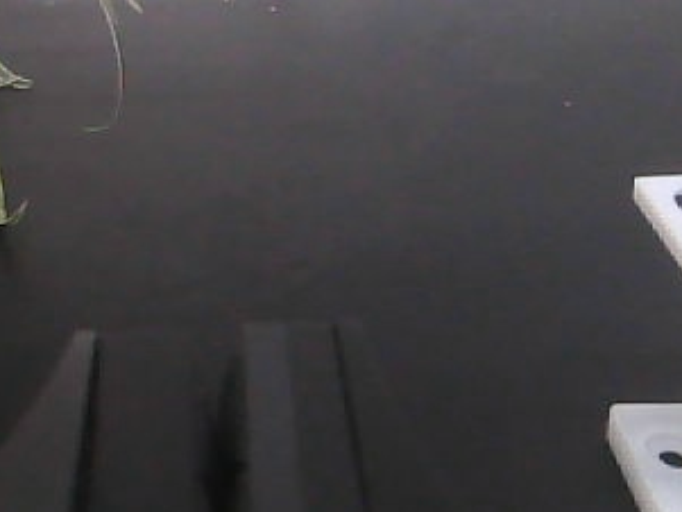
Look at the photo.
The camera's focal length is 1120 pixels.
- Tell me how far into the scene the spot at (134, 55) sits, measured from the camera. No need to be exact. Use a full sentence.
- The spot at (134, 55) has a depth from the camera of 689 mm.
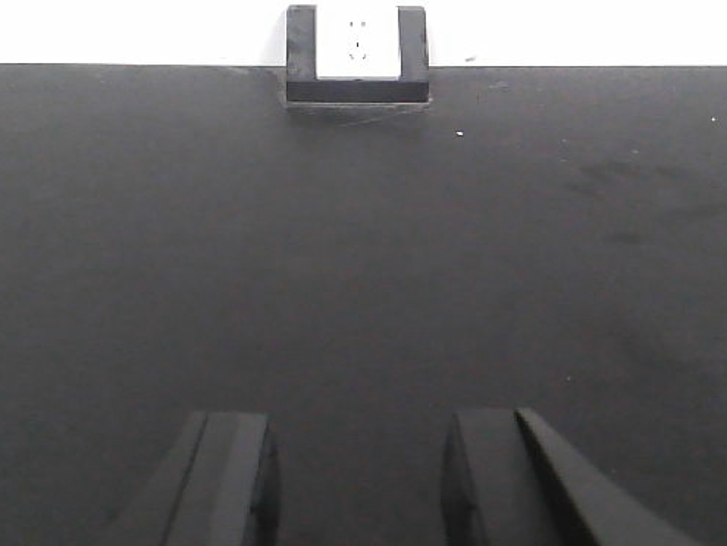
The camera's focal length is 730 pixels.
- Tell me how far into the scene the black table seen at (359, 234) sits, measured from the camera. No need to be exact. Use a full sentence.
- The black table seen at (359, 234) has a depth from the camera of 564 mm.
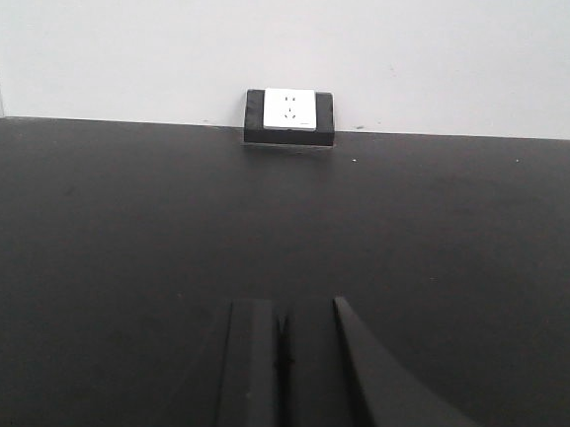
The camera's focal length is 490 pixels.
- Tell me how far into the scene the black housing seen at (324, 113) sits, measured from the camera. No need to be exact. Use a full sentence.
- The black housing seen at (324, 113) has a depth from the camera of 789 mm.
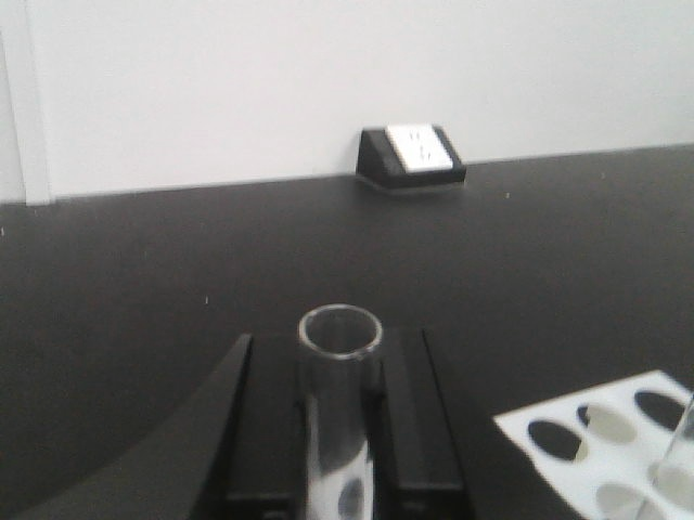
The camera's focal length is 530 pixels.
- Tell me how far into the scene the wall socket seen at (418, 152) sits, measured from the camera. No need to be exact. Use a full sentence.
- The wall socket seen at (418, 152) has a depth from the camera of 788 mm.
